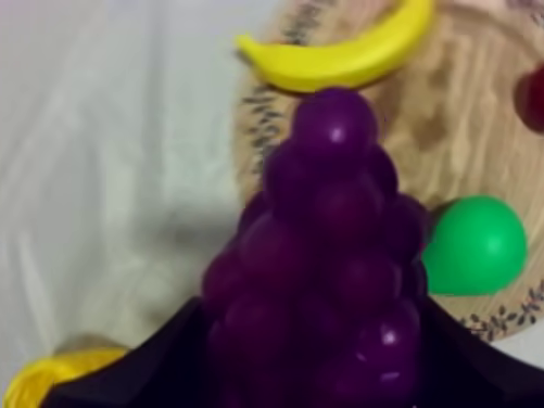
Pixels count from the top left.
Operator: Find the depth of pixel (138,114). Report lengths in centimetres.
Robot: 38.1 centimetres
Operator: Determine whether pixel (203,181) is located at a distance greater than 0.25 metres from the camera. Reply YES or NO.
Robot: YES
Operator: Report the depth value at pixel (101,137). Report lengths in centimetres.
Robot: 39.2 centimetres
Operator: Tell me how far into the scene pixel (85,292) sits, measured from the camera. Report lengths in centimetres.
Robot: 40.2 centimetres
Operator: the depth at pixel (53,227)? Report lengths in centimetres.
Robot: 40.9 centimetres
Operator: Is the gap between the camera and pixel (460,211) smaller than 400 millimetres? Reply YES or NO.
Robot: YES
